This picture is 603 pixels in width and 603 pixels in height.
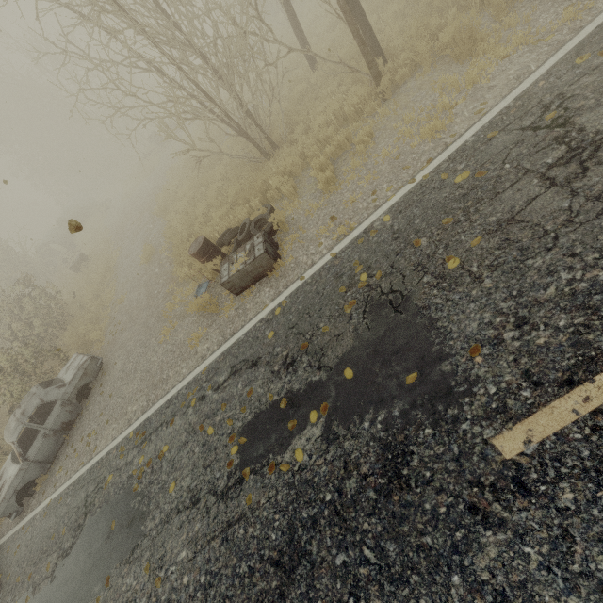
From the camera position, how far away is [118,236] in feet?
61.9

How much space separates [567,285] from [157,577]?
6.01 metres

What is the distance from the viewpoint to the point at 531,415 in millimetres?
2545

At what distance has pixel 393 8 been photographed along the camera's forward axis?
8273 millimetres

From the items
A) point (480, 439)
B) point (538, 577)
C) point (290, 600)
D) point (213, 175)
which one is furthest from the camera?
point (213, 175)

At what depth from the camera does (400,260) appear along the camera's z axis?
423 centimetres

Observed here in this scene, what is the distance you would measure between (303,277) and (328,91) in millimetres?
6055

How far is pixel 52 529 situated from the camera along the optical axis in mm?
6324

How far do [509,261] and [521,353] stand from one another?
3.49 ft

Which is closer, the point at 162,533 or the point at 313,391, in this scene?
the point at 313,391

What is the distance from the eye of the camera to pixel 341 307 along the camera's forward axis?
4.47 m

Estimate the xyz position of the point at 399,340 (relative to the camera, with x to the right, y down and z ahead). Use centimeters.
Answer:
(117, 47, 362)

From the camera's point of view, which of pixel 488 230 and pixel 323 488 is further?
pixel 488 230

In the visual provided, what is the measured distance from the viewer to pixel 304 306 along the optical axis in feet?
16.4

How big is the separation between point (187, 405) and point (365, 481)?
3775 mm

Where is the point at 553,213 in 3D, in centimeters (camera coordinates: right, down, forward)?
(272, -95, 325)

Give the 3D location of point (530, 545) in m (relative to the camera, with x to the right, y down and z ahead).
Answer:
(1.68, 1.78, 2.21)

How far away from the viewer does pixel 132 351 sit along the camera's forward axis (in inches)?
345

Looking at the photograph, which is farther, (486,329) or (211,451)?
(211,451)

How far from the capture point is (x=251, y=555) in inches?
135

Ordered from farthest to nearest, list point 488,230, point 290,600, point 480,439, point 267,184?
1. point 267,184
2. point 488,230
3. point 290,600
4. point 480,439

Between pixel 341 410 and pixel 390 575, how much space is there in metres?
1.50

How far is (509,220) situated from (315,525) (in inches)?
159
